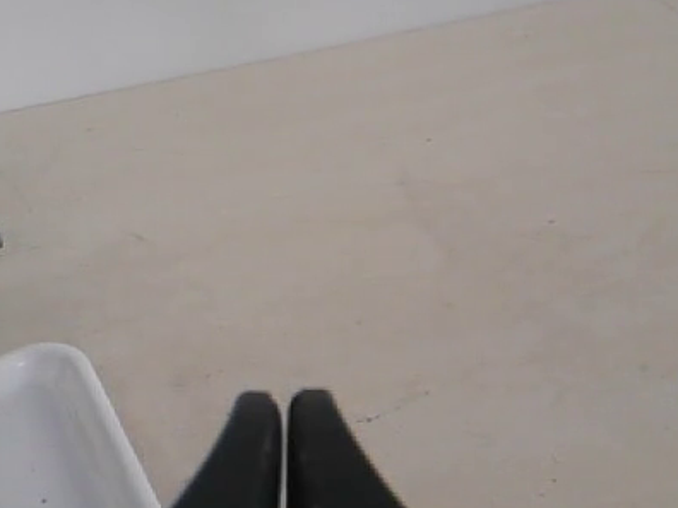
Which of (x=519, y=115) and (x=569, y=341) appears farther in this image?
(x=519, y=115)

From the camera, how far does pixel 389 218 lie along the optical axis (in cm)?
47.9

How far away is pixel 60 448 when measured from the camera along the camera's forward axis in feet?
1.198

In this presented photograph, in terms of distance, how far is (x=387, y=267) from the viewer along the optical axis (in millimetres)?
442

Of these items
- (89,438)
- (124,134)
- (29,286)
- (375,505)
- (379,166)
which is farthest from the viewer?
(124,134)

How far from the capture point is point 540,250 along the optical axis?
439mm

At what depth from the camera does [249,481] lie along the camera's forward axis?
90 millimetres

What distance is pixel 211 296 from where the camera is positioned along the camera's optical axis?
439 millimetres

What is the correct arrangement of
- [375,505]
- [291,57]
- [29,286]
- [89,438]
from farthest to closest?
[291,57] > [29,286] > [89,438] > [375,505]

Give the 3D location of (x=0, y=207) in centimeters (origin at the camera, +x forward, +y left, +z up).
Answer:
(54.0, 22.0, 3.0)

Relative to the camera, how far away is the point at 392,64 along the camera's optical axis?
25.43 inches

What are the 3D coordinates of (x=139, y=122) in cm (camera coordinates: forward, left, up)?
(61.7, 14.8, 9.8)

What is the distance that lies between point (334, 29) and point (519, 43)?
0.144 metres

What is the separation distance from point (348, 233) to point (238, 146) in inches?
5.40

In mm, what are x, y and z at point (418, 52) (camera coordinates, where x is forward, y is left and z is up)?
(658, -62, 158)

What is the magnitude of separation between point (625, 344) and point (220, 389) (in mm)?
180

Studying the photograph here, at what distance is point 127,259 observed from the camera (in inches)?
18.76

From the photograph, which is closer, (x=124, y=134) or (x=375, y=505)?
(x=375, y=505)

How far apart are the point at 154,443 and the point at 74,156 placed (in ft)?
0.951

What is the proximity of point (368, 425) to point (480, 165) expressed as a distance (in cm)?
21.3

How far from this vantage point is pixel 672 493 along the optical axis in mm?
317

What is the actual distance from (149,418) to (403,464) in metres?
0.115

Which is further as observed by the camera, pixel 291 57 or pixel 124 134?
pixel 291 57
